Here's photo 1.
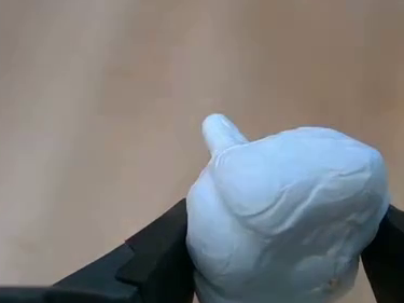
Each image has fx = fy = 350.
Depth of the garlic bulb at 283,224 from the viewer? 71 millimetres
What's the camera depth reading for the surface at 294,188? 69 millimetres
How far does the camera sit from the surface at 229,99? 231 millimetres
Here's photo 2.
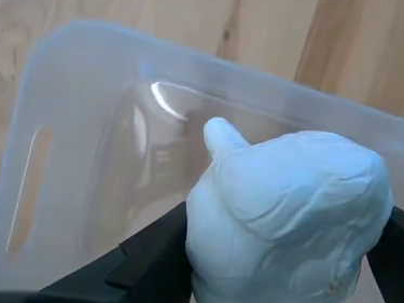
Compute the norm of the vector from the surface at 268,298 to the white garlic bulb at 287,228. 22 millimetres
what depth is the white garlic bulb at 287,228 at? 72 millimetres
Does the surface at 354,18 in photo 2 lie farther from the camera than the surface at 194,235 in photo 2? yes
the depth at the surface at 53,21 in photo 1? 243 millimetres
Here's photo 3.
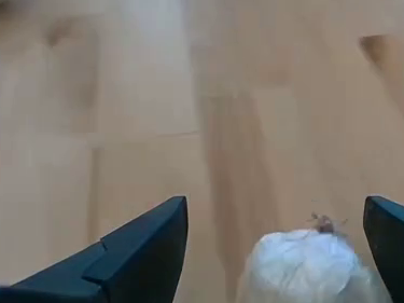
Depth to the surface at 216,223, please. 130 millimetres
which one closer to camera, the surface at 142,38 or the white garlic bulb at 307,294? the white garlic bulb at 307,294
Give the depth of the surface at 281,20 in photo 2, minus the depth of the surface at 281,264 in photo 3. 110 millimetres
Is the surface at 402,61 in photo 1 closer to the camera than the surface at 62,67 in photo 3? no
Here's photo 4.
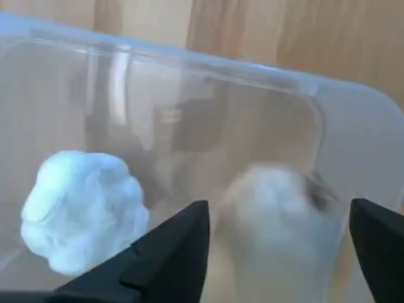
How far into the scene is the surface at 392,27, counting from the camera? 167 millimetres
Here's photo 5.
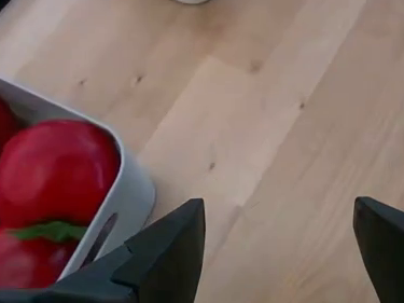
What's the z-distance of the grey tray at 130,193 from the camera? 213 millimetres
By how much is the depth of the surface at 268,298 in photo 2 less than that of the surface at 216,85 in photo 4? 102 millimetres
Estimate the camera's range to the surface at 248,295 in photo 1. 83 millimetres
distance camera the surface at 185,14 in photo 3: 208 millimetres
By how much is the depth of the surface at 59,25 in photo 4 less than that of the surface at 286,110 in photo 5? 85 millimetres
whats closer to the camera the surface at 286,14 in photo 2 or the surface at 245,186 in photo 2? the surface at 245,186 in photo 2
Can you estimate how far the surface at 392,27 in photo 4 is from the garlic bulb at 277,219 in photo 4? 121 millimetres
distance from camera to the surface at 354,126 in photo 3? 151 millimetres
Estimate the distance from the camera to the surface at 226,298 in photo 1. 84 millimetres
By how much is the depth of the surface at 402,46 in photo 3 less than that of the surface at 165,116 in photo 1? 49 millimetres
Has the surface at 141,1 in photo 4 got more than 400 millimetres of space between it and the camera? no
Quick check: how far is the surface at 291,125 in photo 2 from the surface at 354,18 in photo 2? 72 millimetres
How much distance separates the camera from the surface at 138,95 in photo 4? 190 millimetres
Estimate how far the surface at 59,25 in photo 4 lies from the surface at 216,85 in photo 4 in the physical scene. 83 millimetres
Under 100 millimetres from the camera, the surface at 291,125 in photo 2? no
